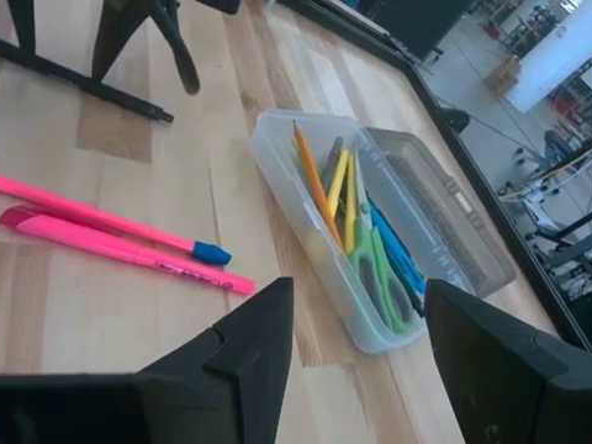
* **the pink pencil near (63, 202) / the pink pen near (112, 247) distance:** 37 mm
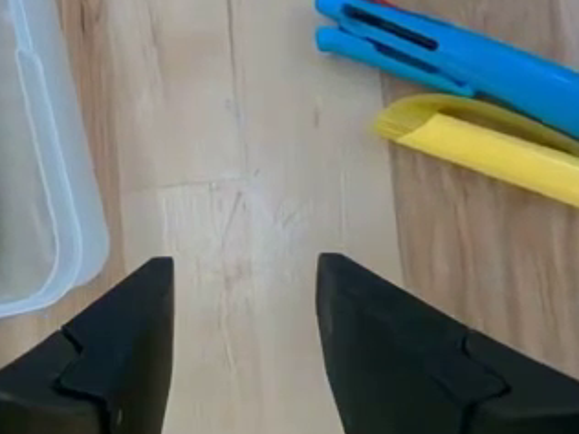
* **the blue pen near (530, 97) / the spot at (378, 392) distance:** 101 mm
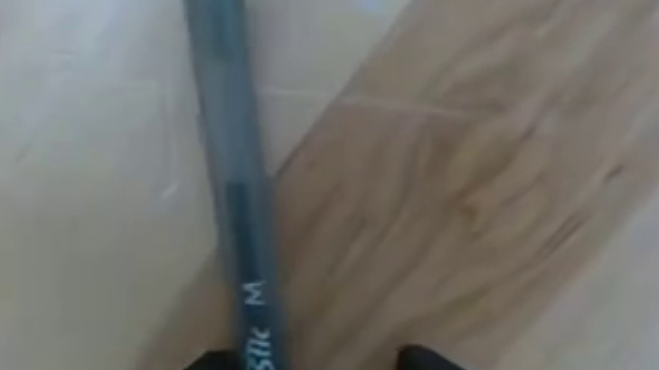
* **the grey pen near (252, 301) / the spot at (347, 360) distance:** 19 mm
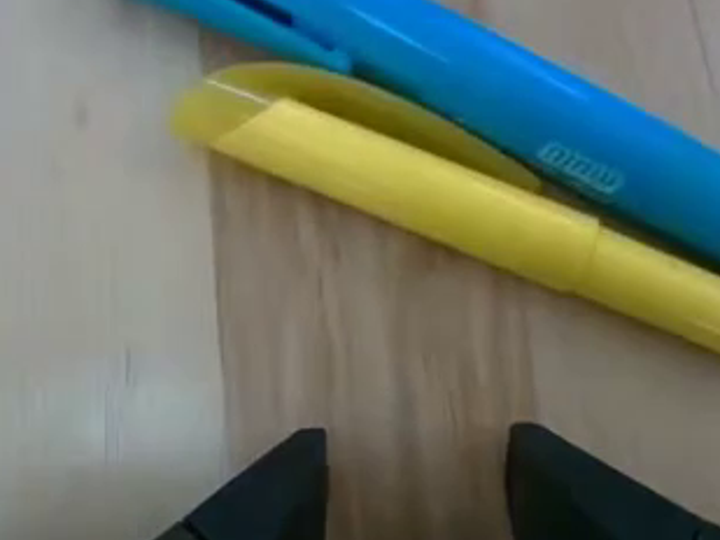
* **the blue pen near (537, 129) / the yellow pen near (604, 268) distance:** 22 mm
